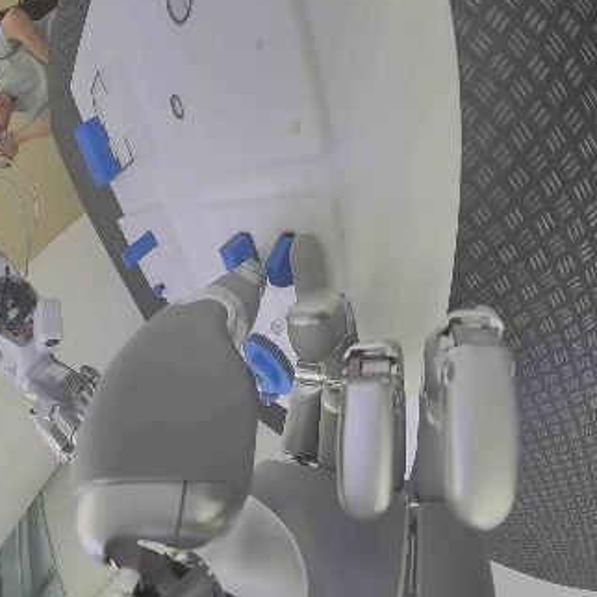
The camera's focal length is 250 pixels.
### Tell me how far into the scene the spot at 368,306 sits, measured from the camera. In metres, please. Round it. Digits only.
0.13

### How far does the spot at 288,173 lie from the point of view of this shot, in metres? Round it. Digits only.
0.11

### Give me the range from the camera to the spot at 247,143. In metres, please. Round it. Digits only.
0.12

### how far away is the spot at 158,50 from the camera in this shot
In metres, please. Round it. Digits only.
0.11

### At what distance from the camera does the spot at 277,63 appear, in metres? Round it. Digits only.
0.09

